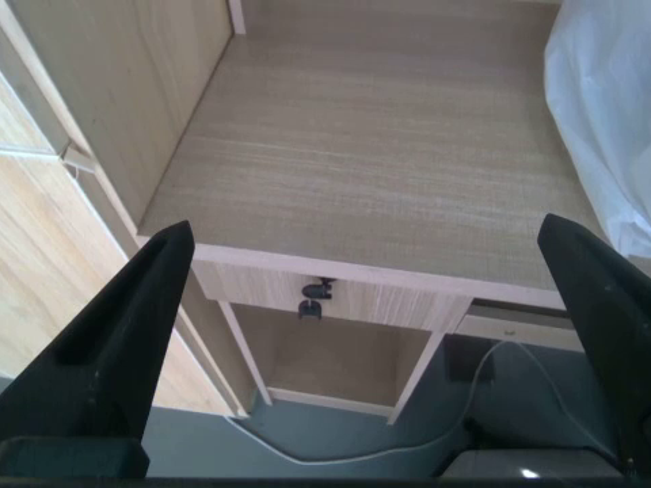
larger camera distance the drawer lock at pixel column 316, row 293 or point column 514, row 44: point column 514, row 44
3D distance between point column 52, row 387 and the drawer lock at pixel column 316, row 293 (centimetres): 33.9
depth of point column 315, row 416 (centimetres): 95.5
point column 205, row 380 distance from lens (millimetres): 698
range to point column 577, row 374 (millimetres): 1002
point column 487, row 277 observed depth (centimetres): 36.7
